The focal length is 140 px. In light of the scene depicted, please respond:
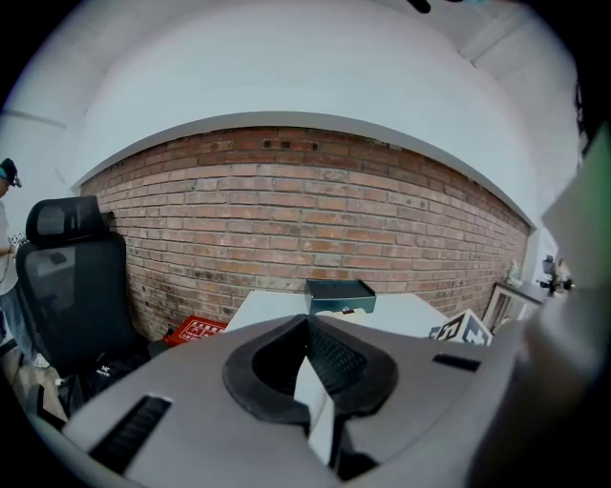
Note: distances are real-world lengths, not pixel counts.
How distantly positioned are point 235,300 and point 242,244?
0.280 m

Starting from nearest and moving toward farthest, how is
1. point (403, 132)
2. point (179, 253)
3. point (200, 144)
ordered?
point (403, 132), point (200, 144), point (179, 253)

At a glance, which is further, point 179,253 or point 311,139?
point 179,253

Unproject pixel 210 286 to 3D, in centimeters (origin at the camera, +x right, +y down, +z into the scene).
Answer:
(-45.7, 20.4, 60.8)

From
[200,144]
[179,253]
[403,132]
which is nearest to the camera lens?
[403,132]

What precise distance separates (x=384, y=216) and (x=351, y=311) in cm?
42.1

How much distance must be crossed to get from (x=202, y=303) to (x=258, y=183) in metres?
0.657

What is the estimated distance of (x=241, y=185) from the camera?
541 millimetres

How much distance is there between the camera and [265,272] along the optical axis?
1.969ft

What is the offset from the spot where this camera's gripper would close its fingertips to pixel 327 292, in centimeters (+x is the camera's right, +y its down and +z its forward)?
(7.4, 12.1, 39.4)

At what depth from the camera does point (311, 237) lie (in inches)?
22.88

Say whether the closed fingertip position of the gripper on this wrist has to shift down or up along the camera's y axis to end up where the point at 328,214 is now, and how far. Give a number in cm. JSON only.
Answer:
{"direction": "up", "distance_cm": 17.2}

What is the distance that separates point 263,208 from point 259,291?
361 mm

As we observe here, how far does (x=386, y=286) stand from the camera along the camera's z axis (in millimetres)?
623

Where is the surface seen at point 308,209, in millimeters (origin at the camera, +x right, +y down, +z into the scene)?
(14, -141, 563)

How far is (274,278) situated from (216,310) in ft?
1.226

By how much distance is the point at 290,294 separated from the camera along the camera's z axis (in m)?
0.607

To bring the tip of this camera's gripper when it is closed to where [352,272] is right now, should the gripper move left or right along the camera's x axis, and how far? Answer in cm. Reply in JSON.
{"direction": "right", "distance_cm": 20.0}

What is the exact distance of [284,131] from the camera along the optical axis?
0.506 m

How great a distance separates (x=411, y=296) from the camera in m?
0.599

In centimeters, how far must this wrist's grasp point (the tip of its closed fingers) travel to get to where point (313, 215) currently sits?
48.7

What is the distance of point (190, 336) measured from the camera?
19.49 inches

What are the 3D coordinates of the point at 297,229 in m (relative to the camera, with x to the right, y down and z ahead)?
(-0.032, -0.061, 0.575)

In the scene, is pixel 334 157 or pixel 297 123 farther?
pixel 334 157

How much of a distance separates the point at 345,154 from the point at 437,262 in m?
0.729

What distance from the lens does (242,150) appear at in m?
0.516

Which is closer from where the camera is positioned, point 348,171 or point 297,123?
point 297,123
